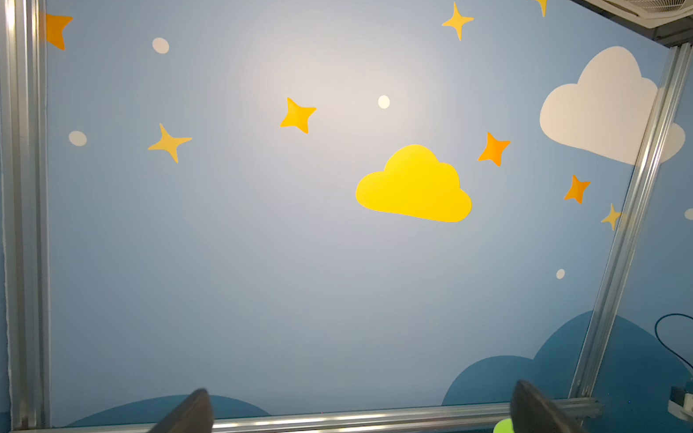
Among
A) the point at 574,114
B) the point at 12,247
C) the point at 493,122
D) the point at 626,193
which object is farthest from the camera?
the point at 626,193

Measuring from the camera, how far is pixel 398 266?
0.60 meters

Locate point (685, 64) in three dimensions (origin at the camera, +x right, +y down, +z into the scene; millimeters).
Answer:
(754, -316, 644)

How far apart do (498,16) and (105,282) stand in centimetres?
80.1

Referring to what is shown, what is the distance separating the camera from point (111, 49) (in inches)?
17.41

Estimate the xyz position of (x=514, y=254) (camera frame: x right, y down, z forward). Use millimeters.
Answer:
(388, 83, 662)

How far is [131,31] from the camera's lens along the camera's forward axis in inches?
17.48

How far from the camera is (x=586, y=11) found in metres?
0.60

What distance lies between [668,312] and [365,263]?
2.291 feet

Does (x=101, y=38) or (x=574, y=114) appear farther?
(x=574, y=114)

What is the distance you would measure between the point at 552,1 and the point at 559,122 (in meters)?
0.22

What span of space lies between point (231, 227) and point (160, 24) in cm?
29.1

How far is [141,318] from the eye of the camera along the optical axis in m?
0.50

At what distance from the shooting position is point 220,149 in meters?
0.49

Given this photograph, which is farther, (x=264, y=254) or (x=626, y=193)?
(x=626, y=193)

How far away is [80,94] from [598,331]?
1164mm

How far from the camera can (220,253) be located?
0.51 metres

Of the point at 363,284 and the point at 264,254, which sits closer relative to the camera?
the point at 264,254

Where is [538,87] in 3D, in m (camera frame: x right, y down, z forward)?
(0.395, -0.244, 0.603)

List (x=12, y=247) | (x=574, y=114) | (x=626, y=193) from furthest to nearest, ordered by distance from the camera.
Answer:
(x=626, y=193) > (x=574, y=114) > (x=12, y=247)

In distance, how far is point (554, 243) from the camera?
26.87 inches

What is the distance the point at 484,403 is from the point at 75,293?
870 millimetres

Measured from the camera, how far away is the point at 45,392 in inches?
18.94
